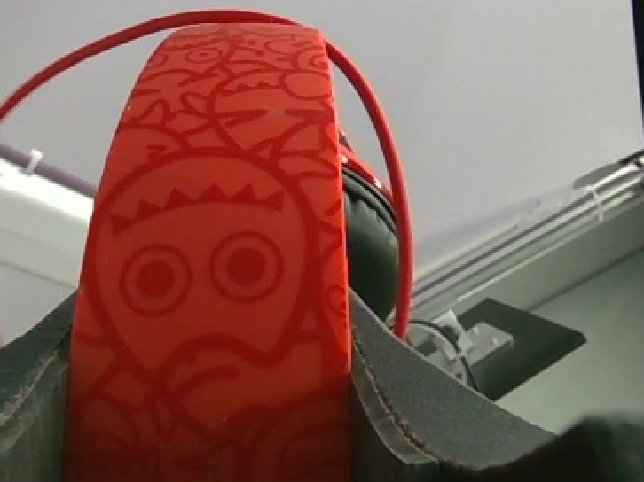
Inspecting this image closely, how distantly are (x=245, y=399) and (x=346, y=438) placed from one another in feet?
0.045

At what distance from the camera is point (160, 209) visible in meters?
0.105

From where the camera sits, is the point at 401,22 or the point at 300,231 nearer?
the point at 300,231

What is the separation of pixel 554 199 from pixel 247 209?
36.58 inches

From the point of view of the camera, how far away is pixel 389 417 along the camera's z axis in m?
0.082

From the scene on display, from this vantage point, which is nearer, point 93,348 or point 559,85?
point 93,348

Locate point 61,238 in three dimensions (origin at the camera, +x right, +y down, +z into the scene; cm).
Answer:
(-14.8, -0.1, 42.4)

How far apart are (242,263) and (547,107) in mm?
851

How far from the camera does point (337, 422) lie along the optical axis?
0.323ft

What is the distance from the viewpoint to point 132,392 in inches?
3.87

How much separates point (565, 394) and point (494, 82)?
2477 mm

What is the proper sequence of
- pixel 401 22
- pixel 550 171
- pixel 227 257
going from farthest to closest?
pixel 550 171
pixel 401 22
pixel 227 257

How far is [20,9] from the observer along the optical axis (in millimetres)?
649

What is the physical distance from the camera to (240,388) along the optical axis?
98 millimetres

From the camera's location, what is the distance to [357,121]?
819mm

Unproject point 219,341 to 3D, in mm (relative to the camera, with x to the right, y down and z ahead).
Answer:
(-13, 13, 100)

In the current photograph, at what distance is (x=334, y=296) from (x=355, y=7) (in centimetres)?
68.4

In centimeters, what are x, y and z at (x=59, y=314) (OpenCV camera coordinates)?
(-4.1, 1.1, 11.7)

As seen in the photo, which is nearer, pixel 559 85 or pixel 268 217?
pixel 268 217

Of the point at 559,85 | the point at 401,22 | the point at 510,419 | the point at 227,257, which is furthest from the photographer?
the point at 559,85

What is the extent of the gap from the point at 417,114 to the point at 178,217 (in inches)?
29.86

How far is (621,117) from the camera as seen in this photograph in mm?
944

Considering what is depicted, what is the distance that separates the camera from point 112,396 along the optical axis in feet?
0.323
